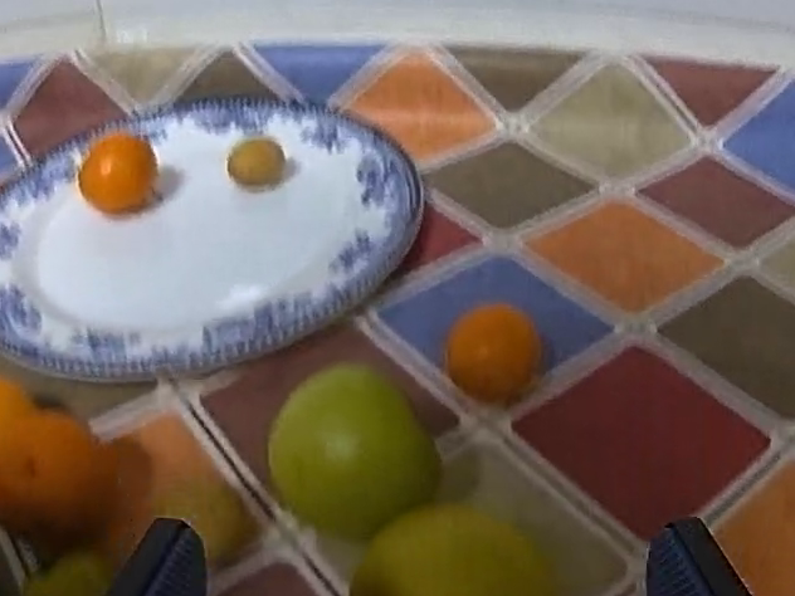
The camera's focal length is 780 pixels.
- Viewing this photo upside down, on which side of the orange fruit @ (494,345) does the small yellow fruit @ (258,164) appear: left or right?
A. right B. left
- A.
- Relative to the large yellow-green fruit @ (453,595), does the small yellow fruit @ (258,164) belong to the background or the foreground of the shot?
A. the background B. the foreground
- A.
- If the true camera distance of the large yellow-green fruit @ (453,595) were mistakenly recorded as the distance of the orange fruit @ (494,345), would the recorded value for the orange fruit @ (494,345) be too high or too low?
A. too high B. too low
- B.
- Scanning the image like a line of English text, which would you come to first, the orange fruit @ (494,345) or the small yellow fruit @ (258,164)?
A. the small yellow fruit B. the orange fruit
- A.
